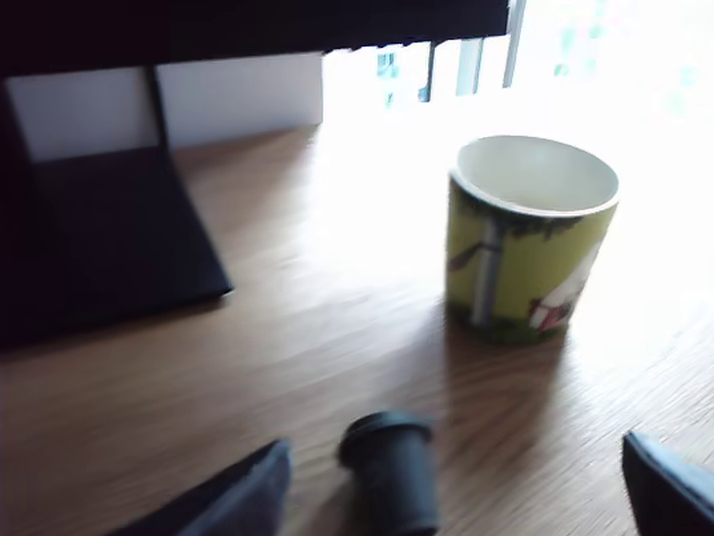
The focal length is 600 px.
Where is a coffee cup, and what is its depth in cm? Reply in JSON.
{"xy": [531, 237], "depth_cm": 26.1}
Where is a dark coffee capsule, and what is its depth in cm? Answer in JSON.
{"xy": [394, 476], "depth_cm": 21.4}
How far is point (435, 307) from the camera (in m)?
0.33
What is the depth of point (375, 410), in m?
0.27
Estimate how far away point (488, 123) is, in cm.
53.0
